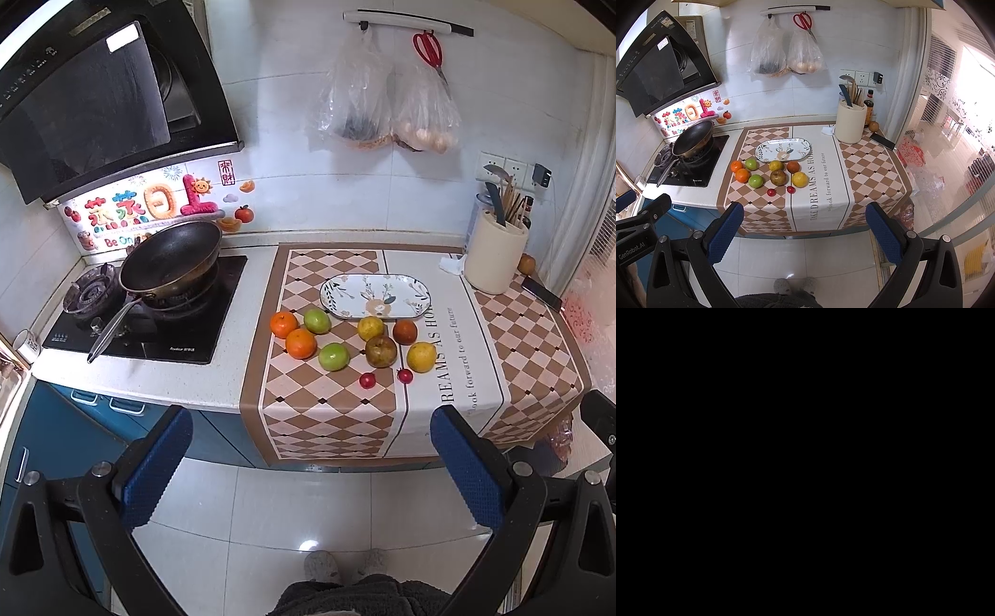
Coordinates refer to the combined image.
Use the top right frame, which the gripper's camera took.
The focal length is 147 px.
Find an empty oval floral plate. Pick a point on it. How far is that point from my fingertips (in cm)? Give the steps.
Where the fingertips would meet: at (805, 201), depth ~ 12.9 cm
Empty oval floral plate: at (782, 149), depth ~ 74.2 cm
Forward = object depth - fingertip depth = 74.2 - 12.9 = 61.3 cm
Right of the fingertips ~ -11.2 cm
Down from the fingertips ~ -9.6 cm
Distance = sqrt(forward**2 + right**2 + down**2) = sqrt(61.3**2 + (-11.2)**2 + (-9.6)**2) = 63.0 cm
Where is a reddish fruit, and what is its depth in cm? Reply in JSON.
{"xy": [793, 167], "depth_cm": 62.0}
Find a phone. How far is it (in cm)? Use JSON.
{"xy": [882, 140], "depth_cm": 76.6}
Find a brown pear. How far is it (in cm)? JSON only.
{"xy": [778, 177], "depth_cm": 56.9}
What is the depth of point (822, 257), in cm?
102.1
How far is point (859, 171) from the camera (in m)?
0.637
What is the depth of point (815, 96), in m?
0.799
